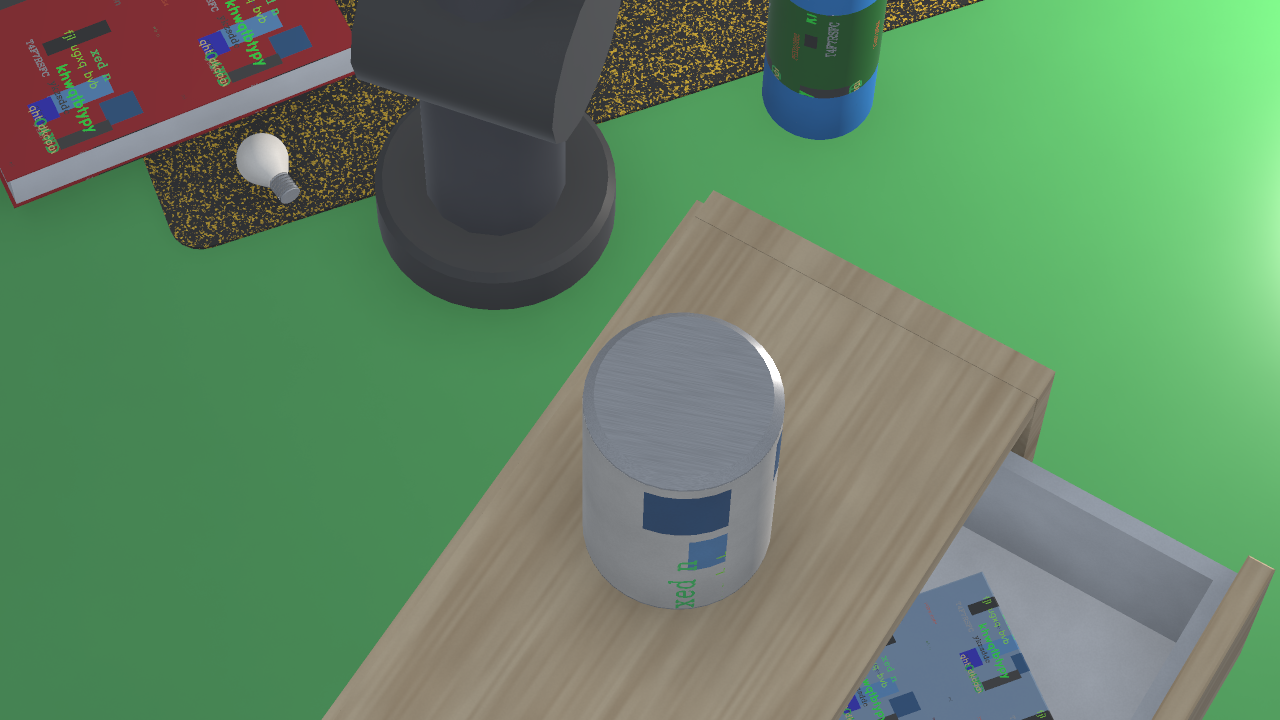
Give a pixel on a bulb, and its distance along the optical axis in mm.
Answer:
(267, 165), 1749 mm

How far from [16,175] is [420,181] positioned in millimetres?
210

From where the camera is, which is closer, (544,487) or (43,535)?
(544,487)

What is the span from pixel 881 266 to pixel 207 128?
36.5 cm

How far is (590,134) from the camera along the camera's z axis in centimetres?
174.7

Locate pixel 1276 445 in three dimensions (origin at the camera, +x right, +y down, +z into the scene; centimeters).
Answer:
(32.3, 4.3, 170.7)

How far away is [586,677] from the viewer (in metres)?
1.29

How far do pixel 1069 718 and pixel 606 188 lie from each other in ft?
1.50

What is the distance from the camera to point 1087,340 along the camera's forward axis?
173.5 centimetres

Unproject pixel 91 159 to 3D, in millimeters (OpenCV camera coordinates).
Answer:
(-287, -105, 1760)

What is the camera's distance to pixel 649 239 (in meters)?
1.76

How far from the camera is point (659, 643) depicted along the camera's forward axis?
4.254 ft

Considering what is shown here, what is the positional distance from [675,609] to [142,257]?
0.55m

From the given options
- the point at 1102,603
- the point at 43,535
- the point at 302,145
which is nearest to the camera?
the point at 1102,603

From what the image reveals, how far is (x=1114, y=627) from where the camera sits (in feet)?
4.63

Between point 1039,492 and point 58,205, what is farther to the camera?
point 58,205

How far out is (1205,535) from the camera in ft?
5.52

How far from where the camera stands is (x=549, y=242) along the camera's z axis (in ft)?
5.63
